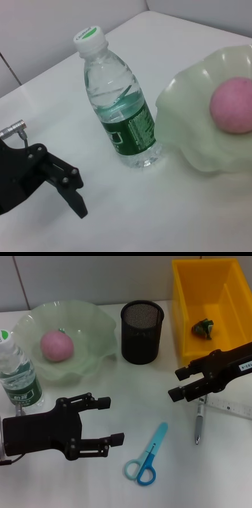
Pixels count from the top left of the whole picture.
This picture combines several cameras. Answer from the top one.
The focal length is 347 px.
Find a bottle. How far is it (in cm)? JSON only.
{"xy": [121, 115], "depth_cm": 38.3}
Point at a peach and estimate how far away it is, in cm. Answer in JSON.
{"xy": [239, 106], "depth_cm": 38.0}
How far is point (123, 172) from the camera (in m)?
0.446
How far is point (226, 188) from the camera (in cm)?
36.7
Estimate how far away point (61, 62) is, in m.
0.792
